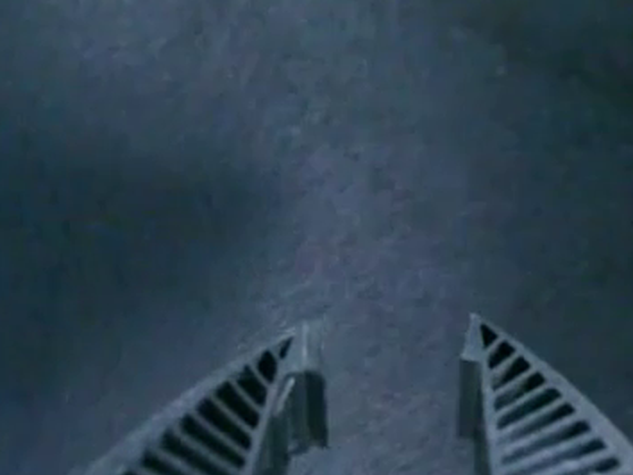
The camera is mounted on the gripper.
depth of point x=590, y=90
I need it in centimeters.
19.5 centimeters or so.
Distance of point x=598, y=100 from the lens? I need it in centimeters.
About 19.5 centimeters from the camera.
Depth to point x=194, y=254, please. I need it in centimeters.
The depth is 18.4 centimeters.
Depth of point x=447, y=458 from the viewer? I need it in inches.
Somewhere near 6.7 inches.
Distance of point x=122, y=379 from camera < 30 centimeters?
yes
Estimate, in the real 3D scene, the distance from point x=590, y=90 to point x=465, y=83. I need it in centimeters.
About 3.2 centimeters apart.
